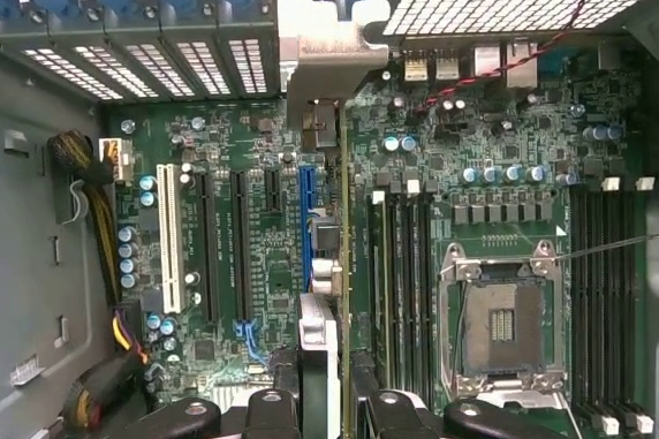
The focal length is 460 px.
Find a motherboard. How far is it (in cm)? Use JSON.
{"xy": [482, 186], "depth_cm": 27.3}
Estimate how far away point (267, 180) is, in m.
0.264
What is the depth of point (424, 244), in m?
0.272
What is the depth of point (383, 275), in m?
0.272
